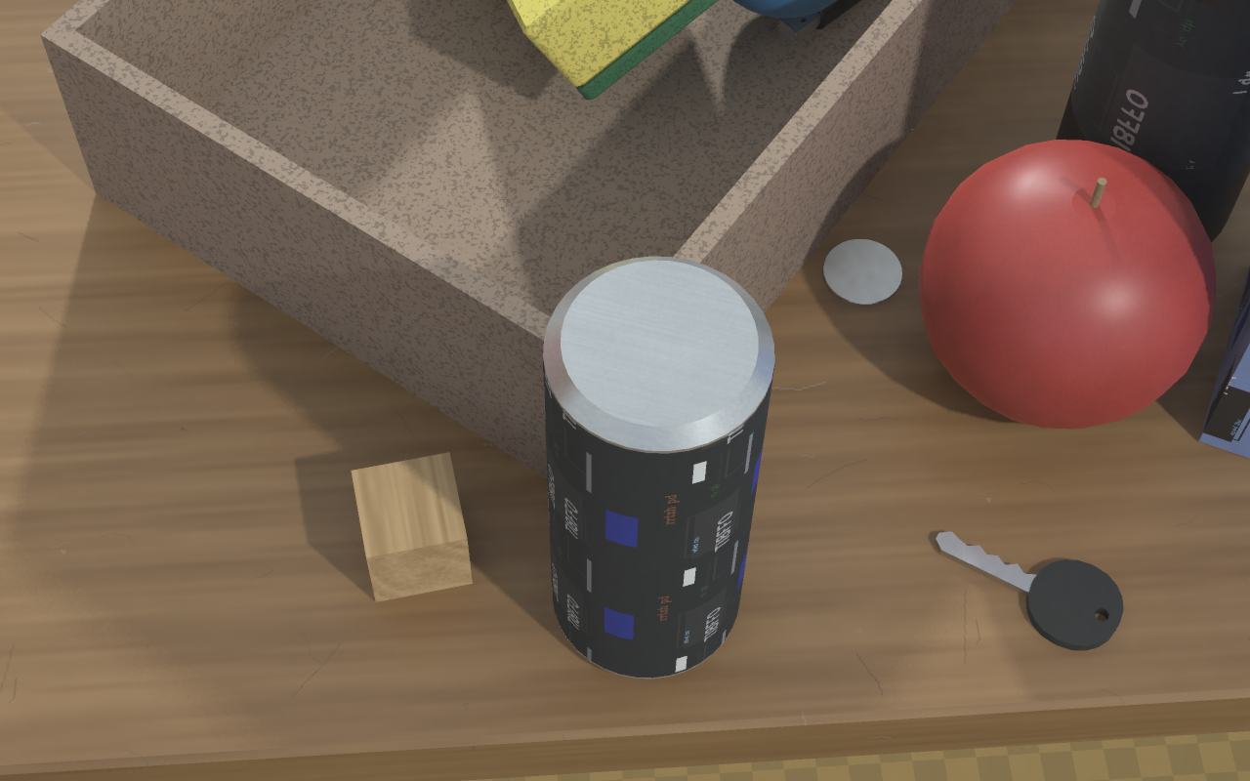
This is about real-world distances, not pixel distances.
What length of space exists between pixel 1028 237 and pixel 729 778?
85.7 centimetres

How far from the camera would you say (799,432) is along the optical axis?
59.0cm

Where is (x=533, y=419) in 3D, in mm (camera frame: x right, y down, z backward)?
(-26, 8, -556)

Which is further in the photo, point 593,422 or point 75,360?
point 75,360

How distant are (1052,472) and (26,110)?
13.81 inches

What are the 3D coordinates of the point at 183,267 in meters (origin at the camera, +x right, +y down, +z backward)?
(-0.139, -0.039, -0.619)

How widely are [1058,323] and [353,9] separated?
0.903 feet

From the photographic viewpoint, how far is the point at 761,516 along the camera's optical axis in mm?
575

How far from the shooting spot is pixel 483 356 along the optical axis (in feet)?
1.792

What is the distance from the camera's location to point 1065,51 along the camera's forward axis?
671mm

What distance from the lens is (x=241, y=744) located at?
1.758 feet

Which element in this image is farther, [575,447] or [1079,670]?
[1079,670]

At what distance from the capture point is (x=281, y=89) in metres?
0.653

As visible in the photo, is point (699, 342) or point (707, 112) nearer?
point (699, 342)

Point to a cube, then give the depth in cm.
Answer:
[412, 526], 54.0 cm

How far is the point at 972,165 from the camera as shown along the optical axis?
644 millimetres

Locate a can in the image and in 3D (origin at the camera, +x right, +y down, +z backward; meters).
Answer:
(652,460), at (0.006, 0.016, -0.440)

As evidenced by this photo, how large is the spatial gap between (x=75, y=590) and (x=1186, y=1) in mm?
348

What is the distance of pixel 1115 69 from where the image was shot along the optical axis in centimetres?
57.0
